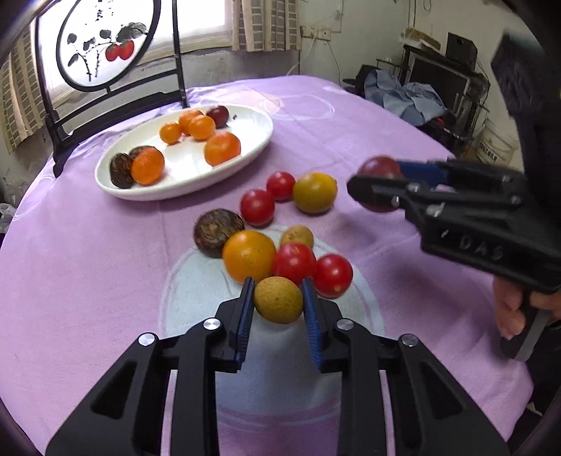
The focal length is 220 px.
Q: In standard image coordinates, where y grows downward, which of the tomato located at (258, 203) or the small yellow fruit located at (279, 301) has the smaller y value?
A: the tomato
Q: In top-left-origin pixel coordinates, would checking whether the y of the dark brown wrinkled fruit located at (215, 227) exceeds the y of the small yellow fruit located at (279, 301) return true?
A: no
